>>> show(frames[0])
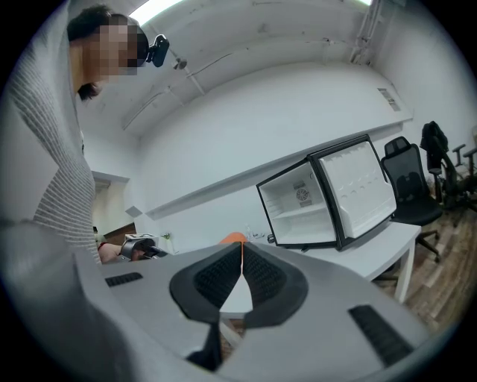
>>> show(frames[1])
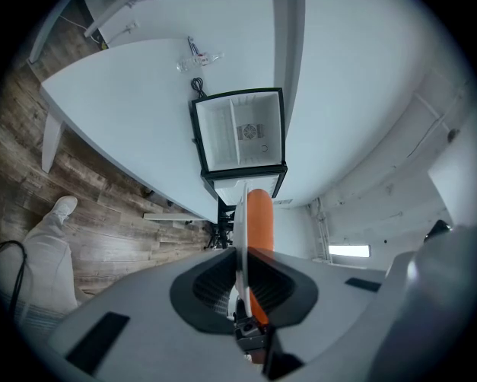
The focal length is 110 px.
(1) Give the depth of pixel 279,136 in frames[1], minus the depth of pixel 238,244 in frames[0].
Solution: 0.449 metres.
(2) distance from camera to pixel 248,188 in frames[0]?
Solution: Around 1.302 metres.
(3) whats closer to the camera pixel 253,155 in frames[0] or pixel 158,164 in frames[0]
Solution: Pixel 253,155 in frames[0].
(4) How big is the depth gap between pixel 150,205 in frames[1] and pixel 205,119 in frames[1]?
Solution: Around 0.339 metres.
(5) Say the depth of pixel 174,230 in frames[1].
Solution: Around 1.224 metres.
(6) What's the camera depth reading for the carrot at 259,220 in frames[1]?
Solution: Around 0.138 metres.
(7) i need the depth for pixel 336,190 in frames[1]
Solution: Around 2.083 metres.
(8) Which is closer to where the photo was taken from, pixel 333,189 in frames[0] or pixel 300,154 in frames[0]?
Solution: Pixel 333,189 in frames[0].
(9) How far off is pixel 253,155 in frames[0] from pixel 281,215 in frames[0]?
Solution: Around 0.758 metres.
